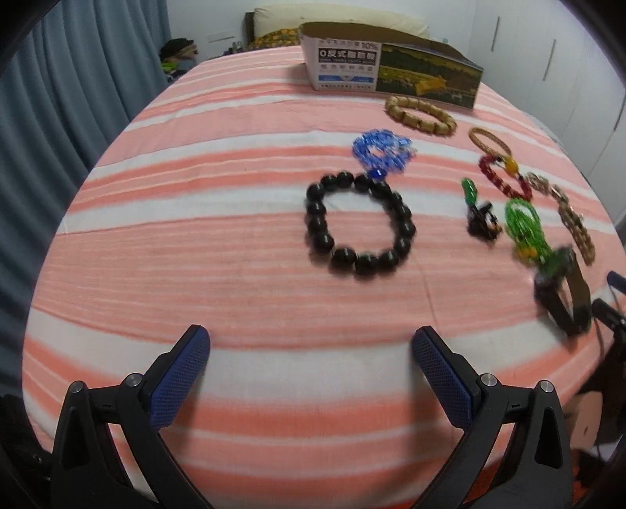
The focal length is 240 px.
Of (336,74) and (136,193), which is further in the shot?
(336,74)

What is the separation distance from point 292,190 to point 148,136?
233 millimetres

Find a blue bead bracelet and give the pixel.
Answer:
[382,151]

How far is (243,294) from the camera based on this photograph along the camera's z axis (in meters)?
0.121

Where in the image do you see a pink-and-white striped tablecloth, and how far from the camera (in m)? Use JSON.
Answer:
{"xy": [196, 243], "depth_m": 0.137}

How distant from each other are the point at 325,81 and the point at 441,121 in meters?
0.162

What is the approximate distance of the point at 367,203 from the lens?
155mm

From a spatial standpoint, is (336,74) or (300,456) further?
(336,74)

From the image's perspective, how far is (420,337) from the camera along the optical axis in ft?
0.324

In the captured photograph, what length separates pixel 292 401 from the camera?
93 millimetres

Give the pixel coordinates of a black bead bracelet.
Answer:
(358, 225)

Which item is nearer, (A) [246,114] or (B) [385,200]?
(B) [385,200]

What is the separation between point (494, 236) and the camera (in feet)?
0.440

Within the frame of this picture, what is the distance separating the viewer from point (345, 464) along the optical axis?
0.250 feet

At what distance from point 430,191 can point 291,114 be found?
0.166 m

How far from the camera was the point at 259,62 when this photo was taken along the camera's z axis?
0.390 m

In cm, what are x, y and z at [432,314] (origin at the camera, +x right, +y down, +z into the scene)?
(6.4, 3.0, 11.3)

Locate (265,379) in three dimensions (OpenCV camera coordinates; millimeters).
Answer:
(-21, 55, 98)

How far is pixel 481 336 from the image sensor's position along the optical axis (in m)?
0.105

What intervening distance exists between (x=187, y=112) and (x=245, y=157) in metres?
0.174
